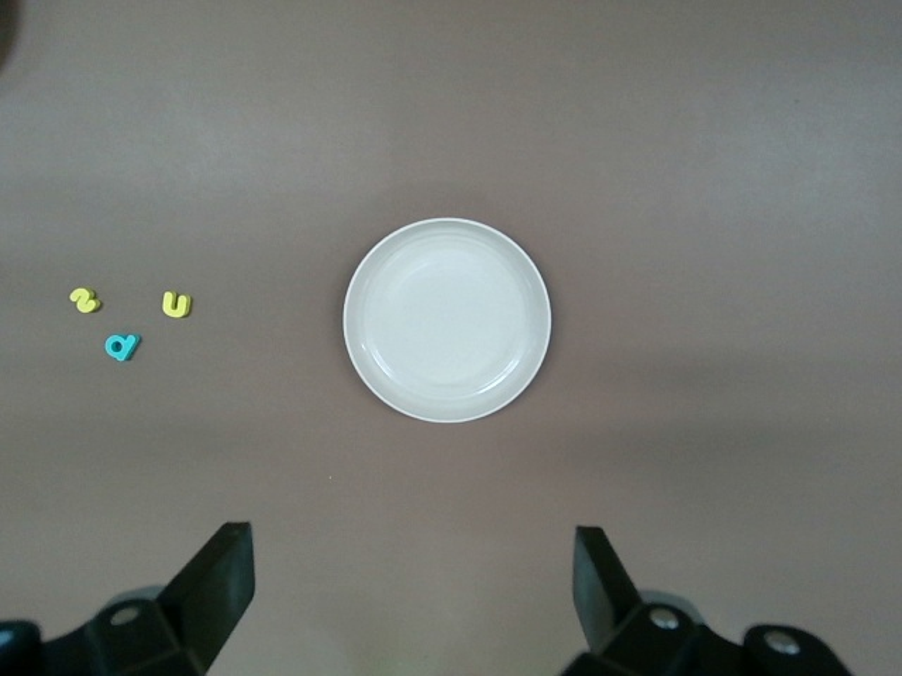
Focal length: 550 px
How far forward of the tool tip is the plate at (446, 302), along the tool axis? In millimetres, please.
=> The plate at (446, 302) is 382 mm ahead.
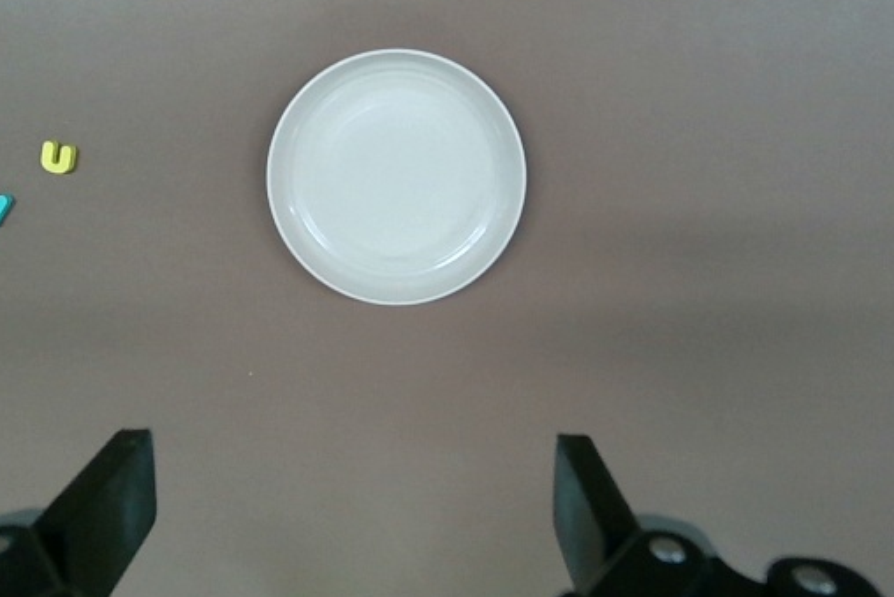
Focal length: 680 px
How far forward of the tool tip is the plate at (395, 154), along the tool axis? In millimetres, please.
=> The plate at (395, 154) is 382 mm ahead.
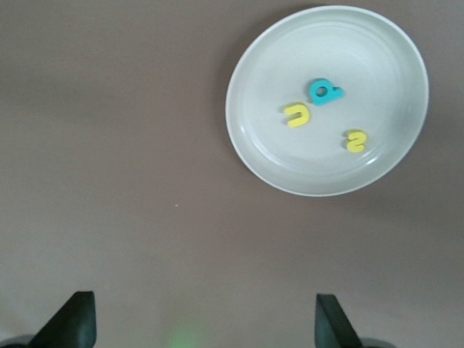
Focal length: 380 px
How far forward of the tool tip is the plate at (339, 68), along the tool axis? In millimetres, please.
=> The plate at (339, 68) is 223 mm ahead.
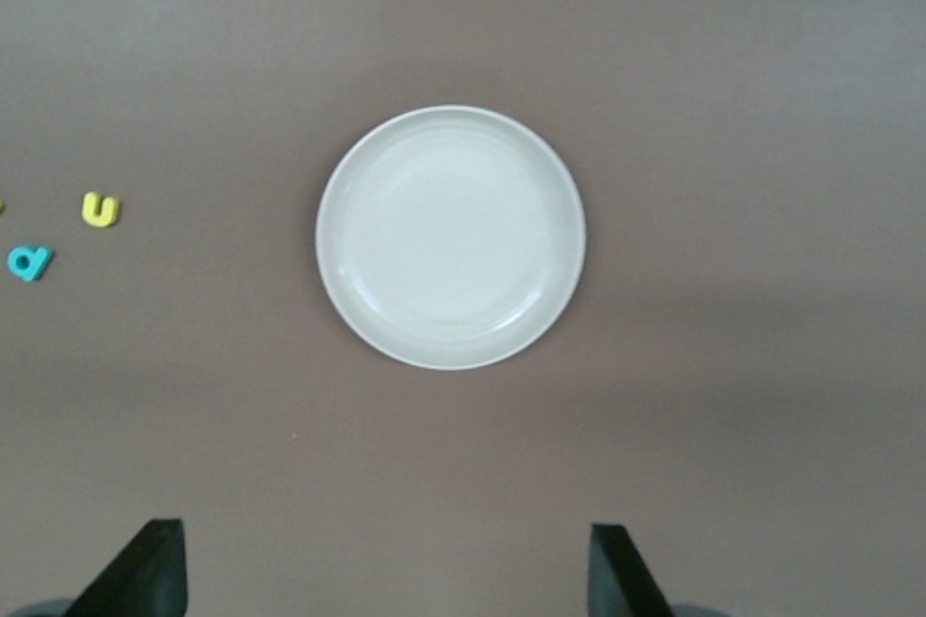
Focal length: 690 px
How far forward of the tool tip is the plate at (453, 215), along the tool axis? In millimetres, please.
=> The plate at (453, 215) is 372 mm ahead.
